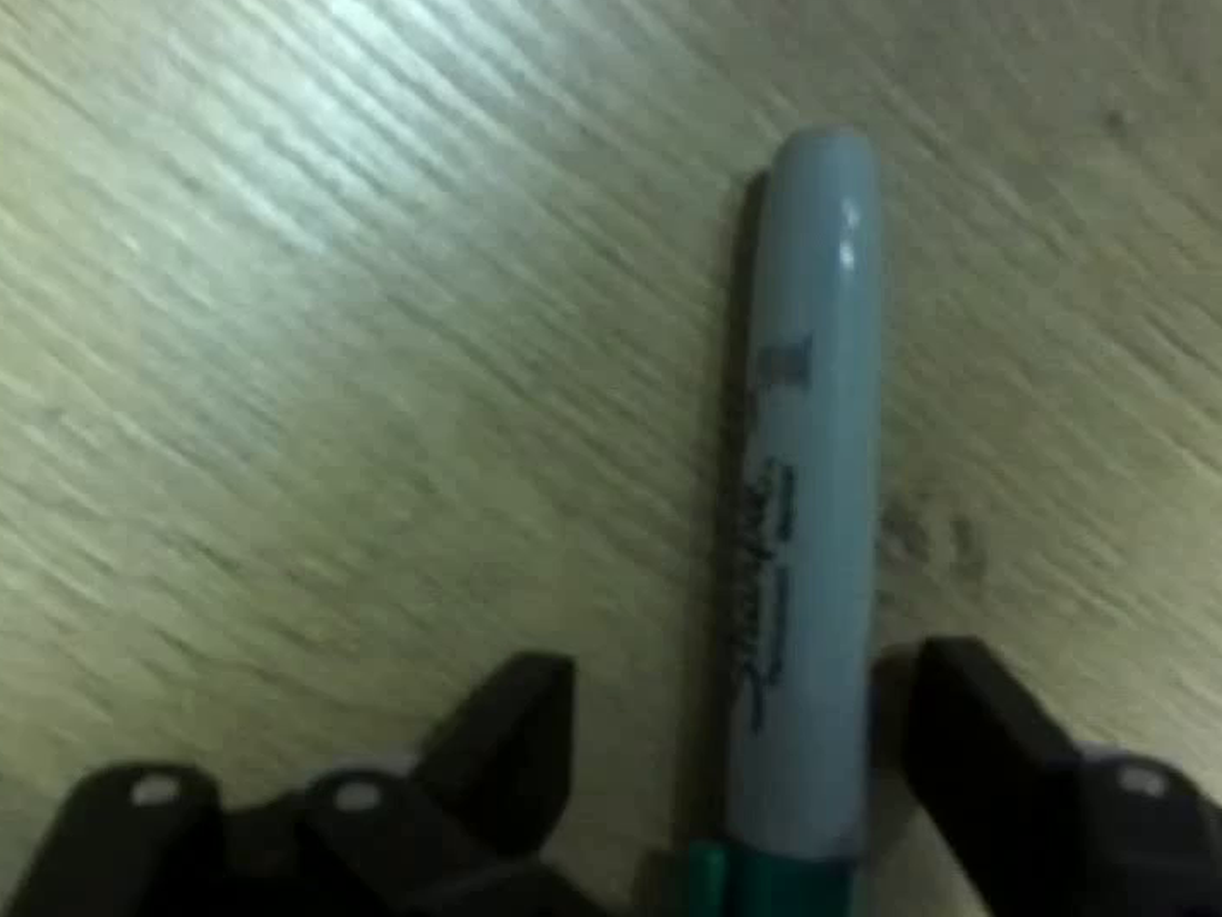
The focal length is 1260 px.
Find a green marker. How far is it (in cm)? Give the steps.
Location: (811, 520)
Endpoints: (727, 549), (875, 562)
Size in pixels = √((875 - 727)² + (562 - 549)²) = 149 px
Real size ≈ 1.9 cm
Distance from the camera = focal length · real size / size in pixels = 1260 · 1.9 / 149 = 16.1 cm
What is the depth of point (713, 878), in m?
0.164
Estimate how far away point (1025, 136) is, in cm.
17.2
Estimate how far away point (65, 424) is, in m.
0.155
